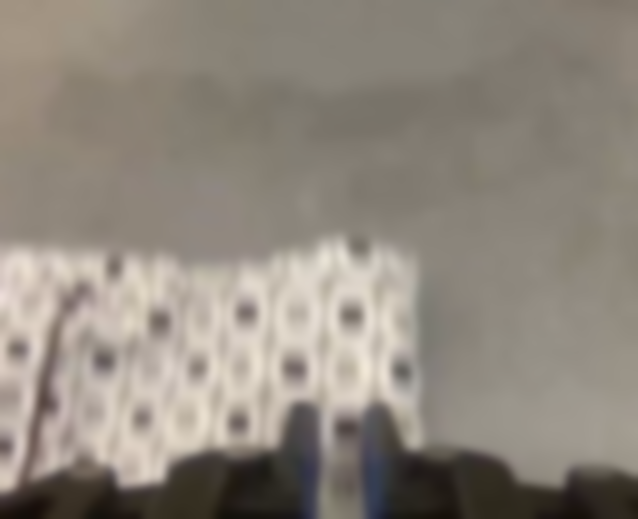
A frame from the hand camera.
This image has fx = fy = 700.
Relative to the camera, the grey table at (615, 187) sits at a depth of 28 centimeters.
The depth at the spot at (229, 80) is 37 centimeters.
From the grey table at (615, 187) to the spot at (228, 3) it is 28 centimeters.
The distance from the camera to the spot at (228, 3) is 44 centimeters.
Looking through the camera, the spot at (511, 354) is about 22 centimeters away.
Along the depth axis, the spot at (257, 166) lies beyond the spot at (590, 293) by 7 centimeters.
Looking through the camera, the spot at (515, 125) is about 31 centimeters away.
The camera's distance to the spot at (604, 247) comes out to 25 centimeters.
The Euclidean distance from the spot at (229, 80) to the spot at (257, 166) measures 8 centimeters.
